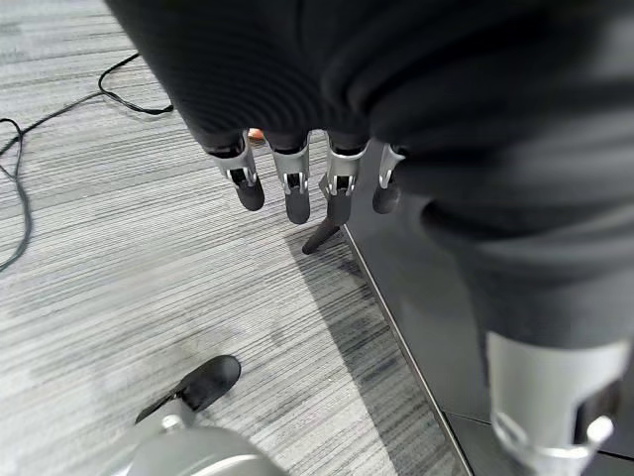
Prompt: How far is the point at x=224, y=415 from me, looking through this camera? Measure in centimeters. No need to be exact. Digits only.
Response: 53

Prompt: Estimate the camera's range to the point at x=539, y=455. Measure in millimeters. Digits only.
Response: 76

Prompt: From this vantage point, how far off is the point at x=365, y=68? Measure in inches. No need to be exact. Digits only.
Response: 2

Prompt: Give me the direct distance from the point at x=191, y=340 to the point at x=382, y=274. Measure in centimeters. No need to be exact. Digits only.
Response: 36

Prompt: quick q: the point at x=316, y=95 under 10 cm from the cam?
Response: yes

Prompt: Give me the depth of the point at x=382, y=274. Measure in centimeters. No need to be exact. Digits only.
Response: 41

